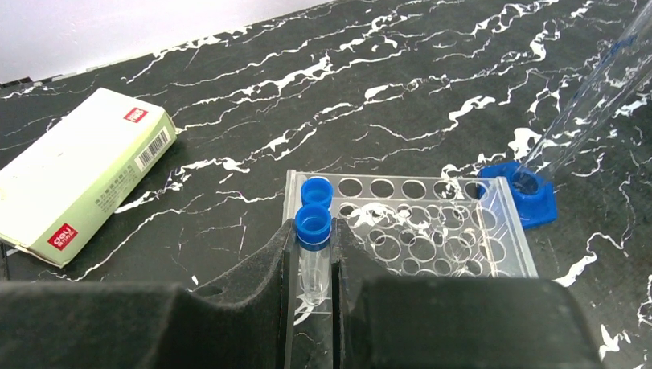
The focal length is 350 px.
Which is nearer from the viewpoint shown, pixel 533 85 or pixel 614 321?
pixel 614 321

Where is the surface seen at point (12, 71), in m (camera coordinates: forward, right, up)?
(0.343, -0.306, 0.111)

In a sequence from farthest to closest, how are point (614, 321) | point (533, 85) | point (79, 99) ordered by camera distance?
point (533, 85)
point (79, 99)
point (614, 321)

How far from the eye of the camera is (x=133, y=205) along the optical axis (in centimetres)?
23.3

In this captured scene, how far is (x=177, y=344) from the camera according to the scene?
38 millimetres

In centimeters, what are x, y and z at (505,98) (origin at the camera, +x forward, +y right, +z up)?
(30.4, 15.9, 7.6)

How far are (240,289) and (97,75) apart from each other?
31.9cm

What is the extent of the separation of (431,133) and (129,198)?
0.744 feet

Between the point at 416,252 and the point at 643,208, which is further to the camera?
the point at 643,208

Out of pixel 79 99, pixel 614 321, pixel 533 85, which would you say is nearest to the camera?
pixel 614 321

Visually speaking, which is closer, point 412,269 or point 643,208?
point 412,269

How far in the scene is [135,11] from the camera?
1.143 ft

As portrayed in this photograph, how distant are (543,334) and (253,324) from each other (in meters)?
0.04

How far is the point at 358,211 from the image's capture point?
0.751ft

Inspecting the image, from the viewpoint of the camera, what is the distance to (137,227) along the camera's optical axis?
0.22 metres

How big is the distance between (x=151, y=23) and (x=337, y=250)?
36.1 centimetres

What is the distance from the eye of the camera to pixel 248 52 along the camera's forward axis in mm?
332

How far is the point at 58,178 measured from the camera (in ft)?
0.67

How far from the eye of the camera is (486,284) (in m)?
0.03

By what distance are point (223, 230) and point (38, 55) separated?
11.46 inches

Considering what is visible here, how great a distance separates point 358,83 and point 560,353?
30.0 centimetres

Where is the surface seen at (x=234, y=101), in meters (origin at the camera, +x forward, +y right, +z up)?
(0.293, -0.076, 0.069)

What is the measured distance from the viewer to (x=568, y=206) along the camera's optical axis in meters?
0.24
